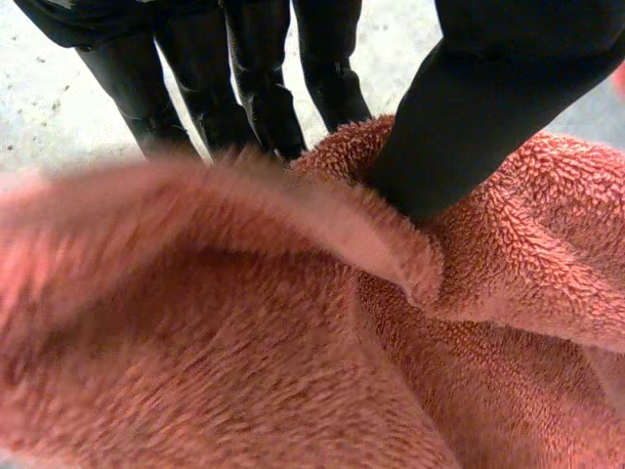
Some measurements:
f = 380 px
[request] Is the distance from the camera to point x=312, y=128 smaller than the distance from the camera to point x=591, y=93?
[reply] Yes
[request] Okay, point x=361, y=23 versus point x=69, y=68: which one's closer to the camera?
[reply] I'd say point x=69, y=68.
[request] How far is point x=598, y=102 from me, looking through this camera? A rough figure will do.
[reply] Around 41 inches.
[request] Point x=301, y=100 is less than 20 inches from camera, true?
[reply] No
